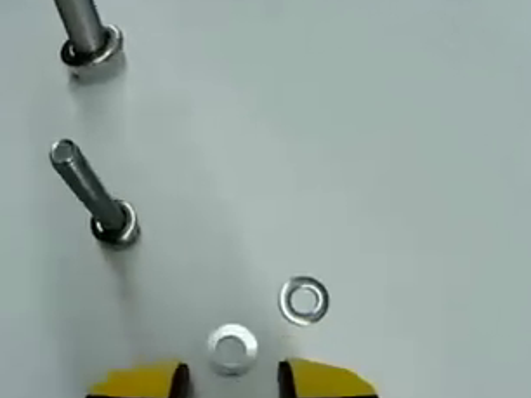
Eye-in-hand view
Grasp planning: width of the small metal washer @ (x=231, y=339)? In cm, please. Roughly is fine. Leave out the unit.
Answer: 2
